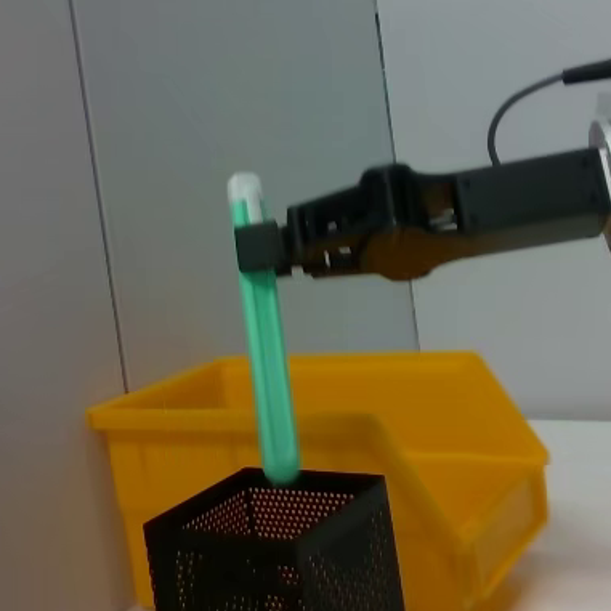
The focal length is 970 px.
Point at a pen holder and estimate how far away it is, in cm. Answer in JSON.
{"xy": [255, 547], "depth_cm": 34.6}
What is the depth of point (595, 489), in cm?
66.1
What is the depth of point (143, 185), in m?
0.61
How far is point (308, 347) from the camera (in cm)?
75.8
